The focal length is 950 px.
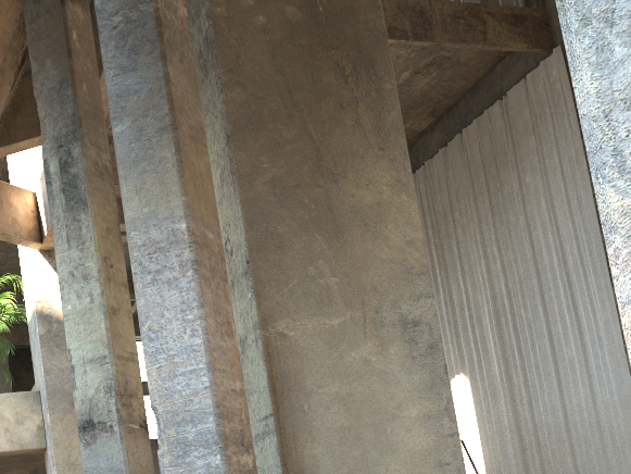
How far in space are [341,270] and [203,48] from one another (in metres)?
1.48

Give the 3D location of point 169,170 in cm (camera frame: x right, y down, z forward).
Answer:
(-64, -28, 429)

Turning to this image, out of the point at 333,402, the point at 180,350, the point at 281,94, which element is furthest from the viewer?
the point at 281,94

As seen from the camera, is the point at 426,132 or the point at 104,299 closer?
the point at 104,299

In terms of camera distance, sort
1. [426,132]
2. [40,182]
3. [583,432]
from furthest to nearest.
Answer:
[426,132]
[583,432]
[40,182]

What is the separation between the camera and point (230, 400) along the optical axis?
4077 millimetres

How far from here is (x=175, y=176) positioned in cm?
427

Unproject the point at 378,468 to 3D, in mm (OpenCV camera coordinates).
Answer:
(339, 1213, 4968)

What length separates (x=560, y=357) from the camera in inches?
616

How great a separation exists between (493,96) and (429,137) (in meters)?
2.20

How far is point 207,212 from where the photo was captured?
440 centimetres

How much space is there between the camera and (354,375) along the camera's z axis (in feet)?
16.8

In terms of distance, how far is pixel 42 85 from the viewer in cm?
638

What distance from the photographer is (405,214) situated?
5592mm

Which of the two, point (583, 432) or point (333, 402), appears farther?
point (583, 432)

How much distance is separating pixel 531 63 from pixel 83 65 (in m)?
11.6

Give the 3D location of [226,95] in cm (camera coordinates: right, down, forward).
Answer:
(-48, -75, 540)

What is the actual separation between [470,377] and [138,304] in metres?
14.4

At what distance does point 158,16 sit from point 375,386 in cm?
213

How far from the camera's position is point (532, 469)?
16.2 metres

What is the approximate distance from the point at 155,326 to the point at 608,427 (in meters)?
11.9

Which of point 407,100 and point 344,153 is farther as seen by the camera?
point 407,100

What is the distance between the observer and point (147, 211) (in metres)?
4.28
